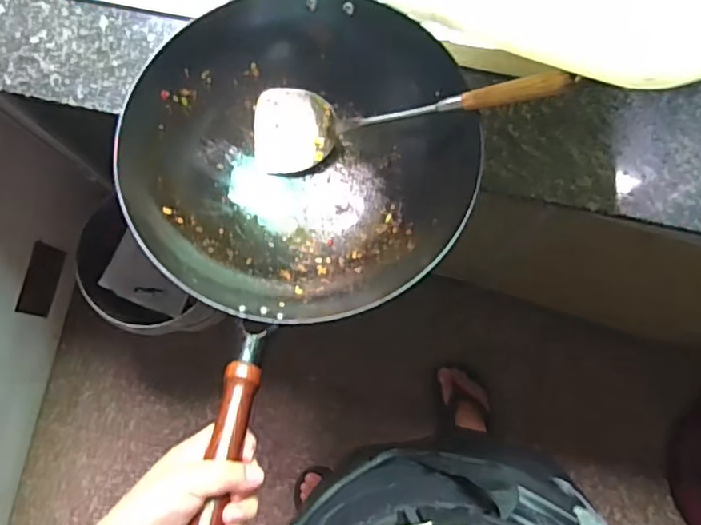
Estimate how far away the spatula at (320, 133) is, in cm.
63.4
